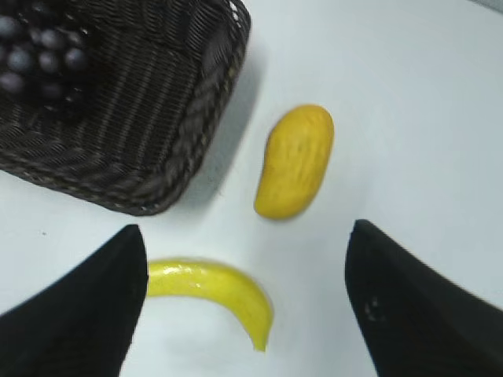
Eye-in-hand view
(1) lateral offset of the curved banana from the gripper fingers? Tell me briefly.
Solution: 0.9 inches left, roughly.
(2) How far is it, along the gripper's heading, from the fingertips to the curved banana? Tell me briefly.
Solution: About 6.6 inches along the axis.
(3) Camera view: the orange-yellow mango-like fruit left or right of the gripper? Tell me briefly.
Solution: I'm going with right.
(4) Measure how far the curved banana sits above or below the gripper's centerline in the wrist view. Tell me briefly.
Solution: Go 6.3 inches down.
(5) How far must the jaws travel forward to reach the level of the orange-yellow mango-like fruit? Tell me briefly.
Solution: It's 8.0 inches.
